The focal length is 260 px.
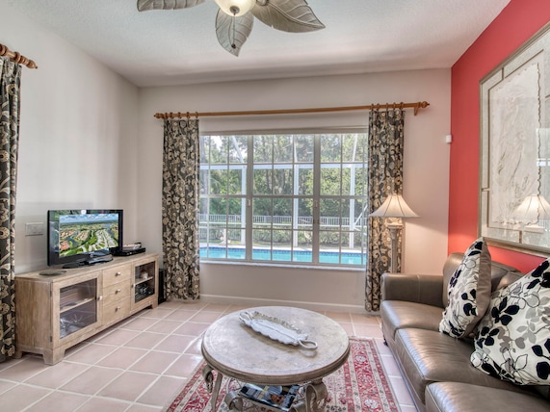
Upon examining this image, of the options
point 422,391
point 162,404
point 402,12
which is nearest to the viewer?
point 422,391

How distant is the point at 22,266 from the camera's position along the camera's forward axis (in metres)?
2.22

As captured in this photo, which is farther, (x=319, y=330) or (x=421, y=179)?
(x=421, y=179)

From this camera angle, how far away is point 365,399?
5.52ft

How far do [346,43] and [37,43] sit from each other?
2.80 m

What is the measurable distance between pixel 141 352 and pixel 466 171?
3428 millimetres

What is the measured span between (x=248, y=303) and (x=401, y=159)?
249cm

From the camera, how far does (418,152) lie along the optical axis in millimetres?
2962

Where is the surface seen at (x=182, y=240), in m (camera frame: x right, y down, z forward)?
(-1.17, 0.43, 3.31)

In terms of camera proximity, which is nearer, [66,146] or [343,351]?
[343,351]

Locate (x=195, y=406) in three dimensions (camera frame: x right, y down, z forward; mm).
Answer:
(-487, 1223, 1593)

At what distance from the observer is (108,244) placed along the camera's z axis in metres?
2.75

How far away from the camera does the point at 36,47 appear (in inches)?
91.3

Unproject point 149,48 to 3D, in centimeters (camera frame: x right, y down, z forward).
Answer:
(-128, -160, 267)

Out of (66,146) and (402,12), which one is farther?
(66,146)

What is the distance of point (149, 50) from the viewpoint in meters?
2.70

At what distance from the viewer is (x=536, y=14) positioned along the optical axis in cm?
175

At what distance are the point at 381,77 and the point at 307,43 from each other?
1046 millimetres

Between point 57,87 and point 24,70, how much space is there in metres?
0.27

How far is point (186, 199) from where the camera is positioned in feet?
10.8

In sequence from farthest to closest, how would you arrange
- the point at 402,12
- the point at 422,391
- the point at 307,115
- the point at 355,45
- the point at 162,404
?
the point at 307,115
the point at 355,45
the point at 402,12
the point at 162,404
the point at 422,391

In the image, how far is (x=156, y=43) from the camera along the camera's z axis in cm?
258

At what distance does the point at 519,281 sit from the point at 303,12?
1784 mm
